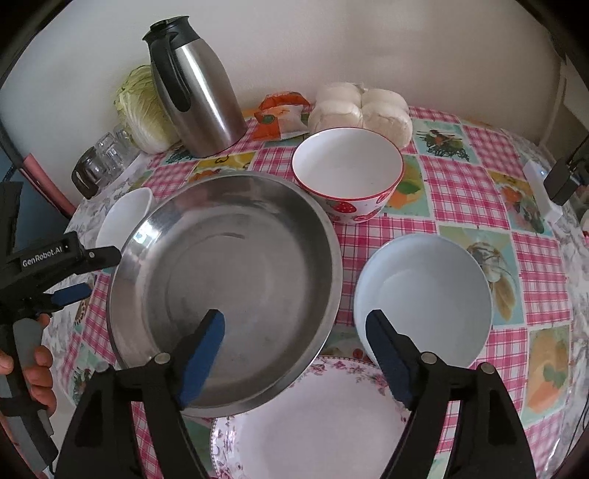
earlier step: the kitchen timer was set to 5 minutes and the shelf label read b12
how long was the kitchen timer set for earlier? 5 minutes
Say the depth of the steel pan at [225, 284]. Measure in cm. about 19.6 cm
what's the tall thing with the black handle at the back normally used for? keeping drinks hot and pouring them
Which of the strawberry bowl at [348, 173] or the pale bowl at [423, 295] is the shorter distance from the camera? the pale bowl
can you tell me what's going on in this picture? a gripper is held over a table with a pink checked cloth, with bowls, a plate, a flask and a cabbage on it.
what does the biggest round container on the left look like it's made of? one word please metal
